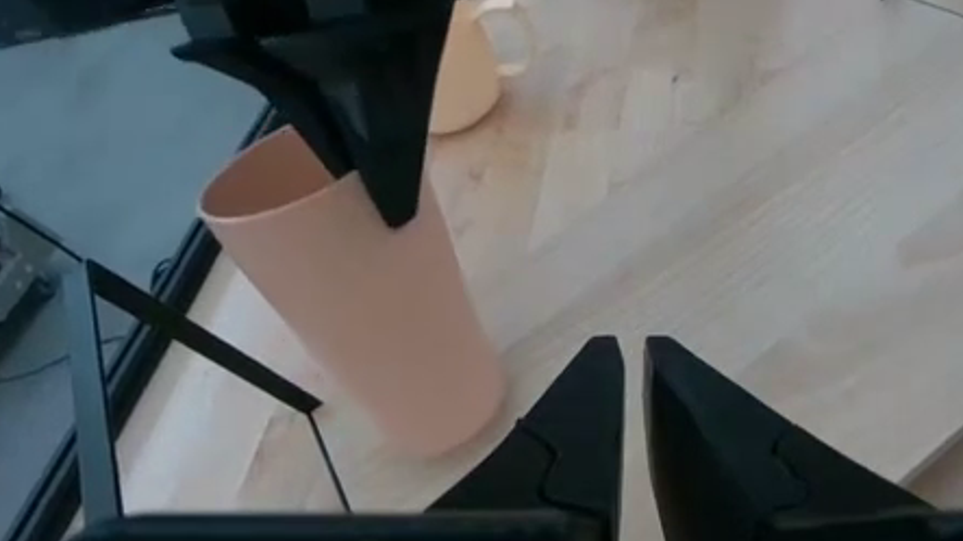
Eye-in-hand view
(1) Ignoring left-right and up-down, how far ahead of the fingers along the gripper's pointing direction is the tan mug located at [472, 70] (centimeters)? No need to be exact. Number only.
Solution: 41
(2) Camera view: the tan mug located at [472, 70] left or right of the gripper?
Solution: left
